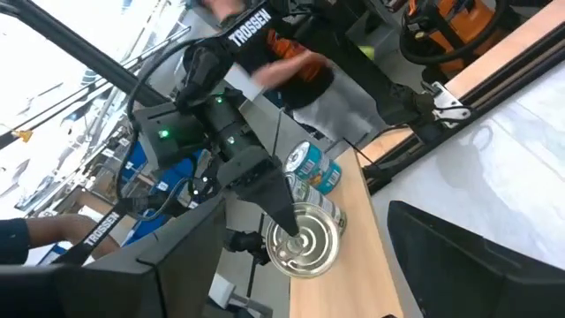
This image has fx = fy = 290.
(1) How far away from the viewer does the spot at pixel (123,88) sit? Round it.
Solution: About 60 cm.
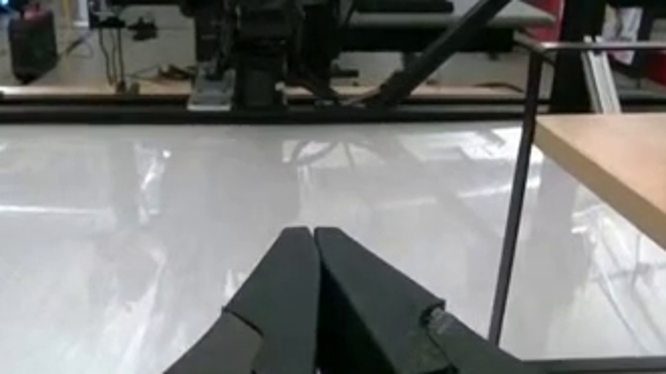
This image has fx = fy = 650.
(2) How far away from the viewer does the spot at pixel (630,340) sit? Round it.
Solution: About 44 cm.
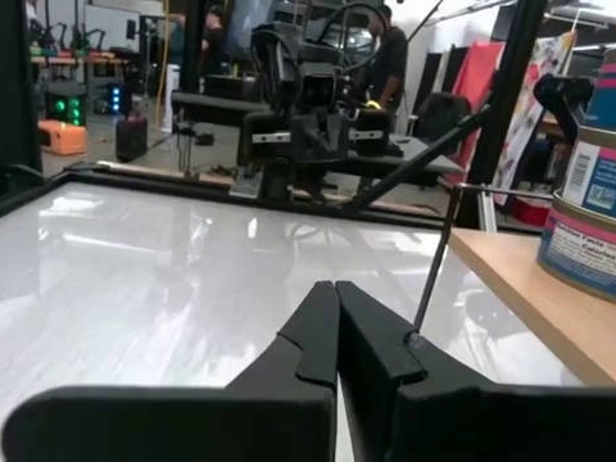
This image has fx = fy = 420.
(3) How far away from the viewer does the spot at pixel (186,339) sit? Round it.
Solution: About 36 cm.
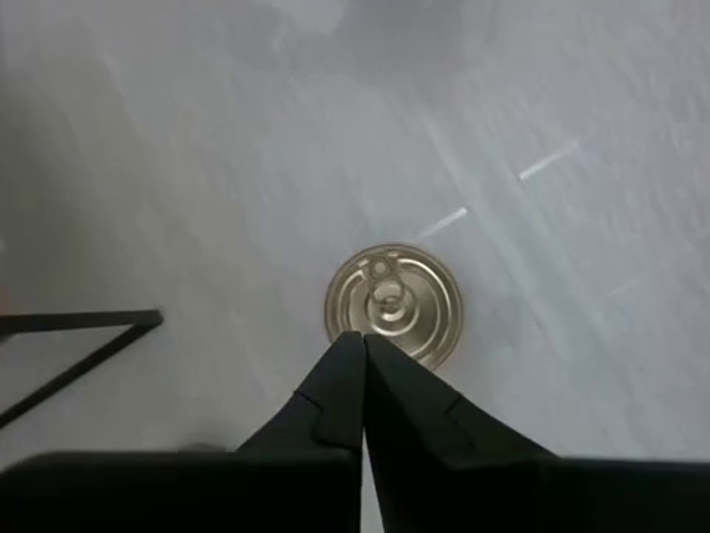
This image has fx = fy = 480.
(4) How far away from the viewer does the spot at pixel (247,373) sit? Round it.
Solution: About 36 cm.
